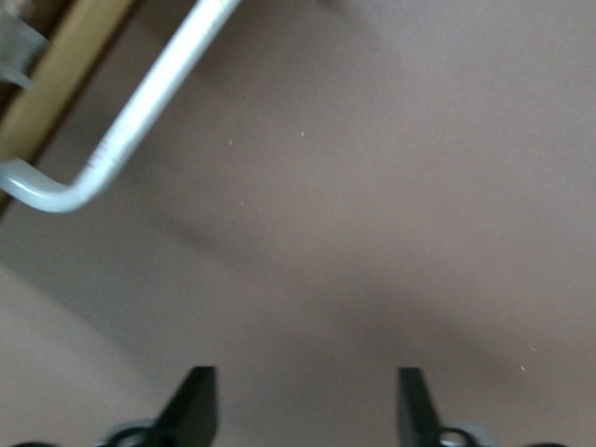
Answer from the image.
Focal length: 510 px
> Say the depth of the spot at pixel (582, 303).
About 319 mm from the camera.
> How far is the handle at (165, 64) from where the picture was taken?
The camera is 169 mm from the handle at (165, 64).
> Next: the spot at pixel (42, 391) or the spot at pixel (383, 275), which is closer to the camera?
The spot at pixel (383, 275).
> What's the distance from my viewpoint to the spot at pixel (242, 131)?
316 mm or so.
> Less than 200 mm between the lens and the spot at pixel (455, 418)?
No.
